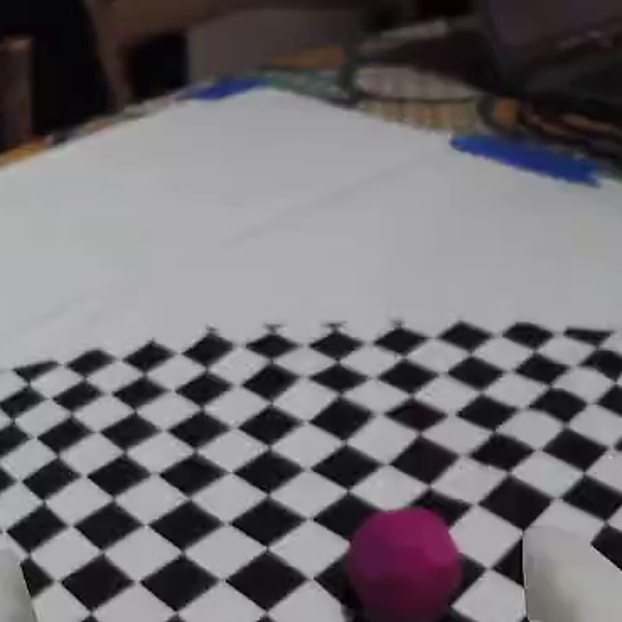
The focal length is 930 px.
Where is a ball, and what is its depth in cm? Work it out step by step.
Pixel: (407, 565)
Endpoints: (368, 619), (438, 516)
Size in pixels = sqrt((438 - 368)^2 + (619 - 516)^2) = 125 px
Physical size: about 3.7 cm
Depth = focal length * physical size / size in pixels = 930 * 3.7 / 125 = 27.5 cm
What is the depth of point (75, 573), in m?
0.280
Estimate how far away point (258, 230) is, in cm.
50.2
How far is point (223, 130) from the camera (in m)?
0.654
